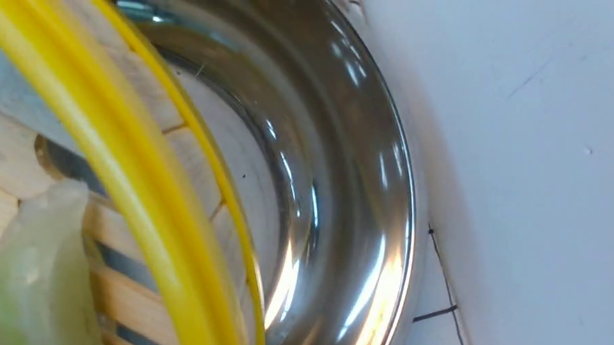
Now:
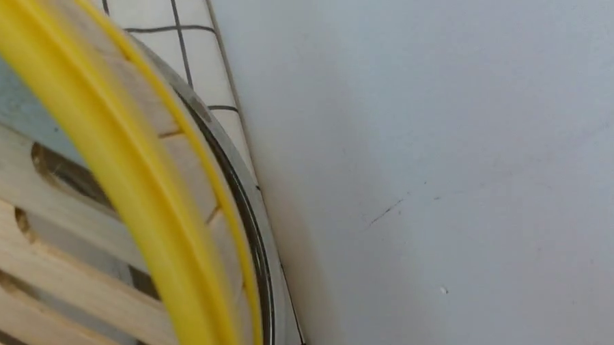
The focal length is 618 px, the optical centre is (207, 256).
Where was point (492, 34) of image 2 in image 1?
out of view
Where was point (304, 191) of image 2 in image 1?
[432, 71]
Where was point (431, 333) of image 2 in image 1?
[570, 194]
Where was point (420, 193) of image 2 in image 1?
[561, 53]
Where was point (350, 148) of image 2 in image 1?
[484, 18]
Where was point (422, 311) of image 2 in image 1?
[560, 173]
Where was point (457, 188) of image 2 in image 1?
[602, 41]
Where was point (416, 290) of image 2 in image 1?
[554, 153]
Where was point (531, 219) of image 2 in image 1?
out of view
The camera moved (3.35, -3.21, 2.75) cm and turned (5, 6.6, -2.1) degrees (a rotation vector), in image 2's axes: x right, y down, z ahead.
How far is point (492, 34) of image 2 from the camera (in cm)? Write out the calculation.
In image 1: out of view, so can't triangulate
Depth ≈ 22.2 cm
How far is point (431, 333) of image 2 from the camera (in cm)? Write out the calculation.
In image 1: (570, 194)
Lens distortion: small
Corrected for the turn = (570, 194) rotated by (-5, -6.6, 2.1) degrees = (480, 261)
Shift in y = 261 - 333 = -72 px
Pixels from centre = 261 - 256 = 5 px
Depth = (focal length × move down - pixels from centre × move ahead) / shift = (618 × (-3.21) - 5 × 2.75) / (-72) = (-1983.78 - 13.75) / (-72) = -1997.53 / (-72) = 27.7 cm
